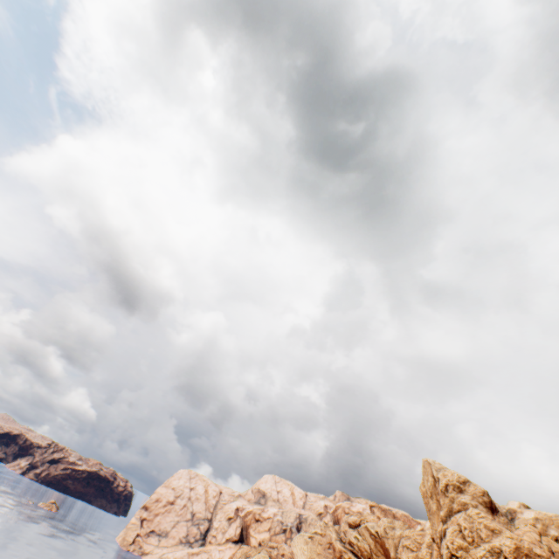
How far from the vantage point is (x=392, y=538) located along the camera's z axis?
68.8m

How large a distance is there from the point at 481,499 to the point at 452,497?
5.40m

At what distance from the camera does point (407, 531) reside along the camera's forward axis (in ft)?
219

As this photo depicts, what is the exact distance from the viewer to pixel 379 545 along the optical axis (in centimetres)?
7169

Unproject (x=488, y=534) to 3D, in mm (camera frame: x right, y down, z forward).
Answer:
(34288, 41875, 45812)

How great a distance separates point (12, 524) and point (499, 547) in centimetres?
10558

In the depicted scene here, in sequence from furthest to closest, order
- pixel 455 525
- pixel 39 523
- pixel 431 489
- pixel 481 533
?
pixel 39 523, pixel 431 489, pixel 455 525, pixel 481 533

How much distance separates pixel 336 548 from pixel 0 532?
8264 cm

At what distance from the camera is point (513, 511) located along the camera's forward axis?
54.2 m

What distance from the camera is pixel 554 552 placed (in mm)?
46062

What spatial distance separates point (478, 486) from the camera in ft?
183

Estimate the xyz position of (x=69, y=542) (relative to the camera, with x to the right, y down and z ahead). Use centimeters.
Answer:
(-5651, 7084, 7519)

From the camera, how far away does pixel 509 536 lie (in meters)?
45.5

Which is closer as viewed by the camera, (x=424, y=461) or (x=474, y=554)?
(x=474, y=554)

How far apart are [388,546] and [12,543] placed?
84294 millimetres

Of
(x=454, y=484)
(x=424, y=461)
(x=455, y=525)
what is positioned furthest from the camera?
(x=424, y=461)

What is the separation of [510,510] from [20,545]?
336ft

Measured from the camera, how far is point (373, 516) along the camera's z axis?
79.1m

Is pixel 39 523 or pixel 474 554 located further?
pixel 39 523

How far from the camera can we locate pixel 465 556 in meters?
44.5

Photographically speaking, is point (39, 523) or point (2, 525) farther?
point (39, 523)

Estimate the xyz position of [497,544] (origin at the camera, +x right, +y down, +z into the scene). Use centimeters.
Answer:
(3465, 4215, 4444)

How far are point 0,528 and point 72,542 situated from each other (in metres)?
20.9
